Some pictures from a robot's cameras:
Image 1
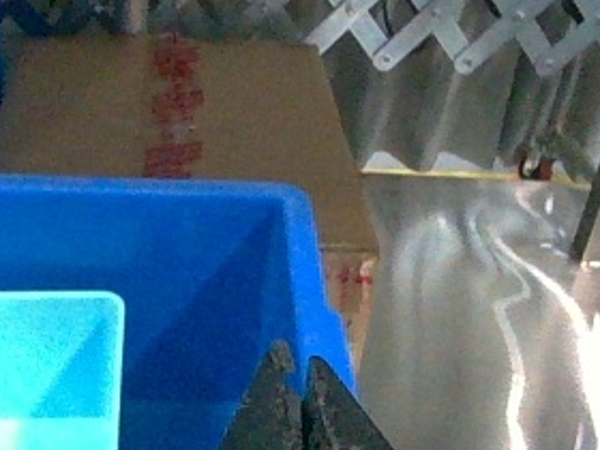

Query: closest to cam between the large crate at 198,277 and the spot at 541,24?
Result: the large crate at 198,277
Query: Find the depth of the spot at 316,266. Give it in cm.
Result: approximately 45.5 cm
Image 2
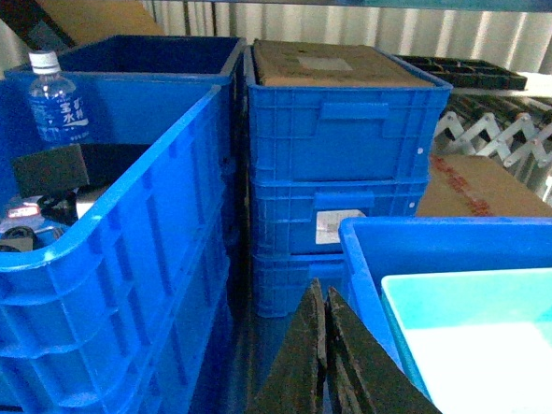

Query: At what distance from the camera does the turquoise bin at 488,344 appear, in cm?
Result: approximately 51.7 cm
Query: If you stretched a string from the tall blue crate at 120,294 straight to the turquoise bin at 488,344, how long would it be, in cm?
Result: approximately 49.2 cm
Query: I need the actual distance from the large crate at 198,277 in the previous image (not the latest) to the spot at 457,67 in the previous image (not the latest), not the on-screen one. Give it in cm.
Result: approximately 74.0 cm
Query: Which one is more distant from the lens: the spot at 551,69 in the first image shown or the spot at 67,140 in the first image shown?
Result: the spot at 551,69 in the first image shown
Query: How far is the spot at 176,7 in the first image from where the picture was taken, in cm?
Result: approximately 108.4 cm
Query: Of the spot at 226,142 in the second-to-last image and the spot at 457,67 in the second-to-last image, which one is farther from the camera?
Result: the spot at 457,67 in the second-to-last image
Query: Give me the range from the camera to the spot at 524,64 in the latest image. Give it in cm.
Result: approximately 159.3 cm
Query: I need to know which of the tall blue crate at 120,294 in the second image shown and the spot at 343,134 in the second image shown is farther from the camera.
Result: the spot at 343,134 in the second image shown
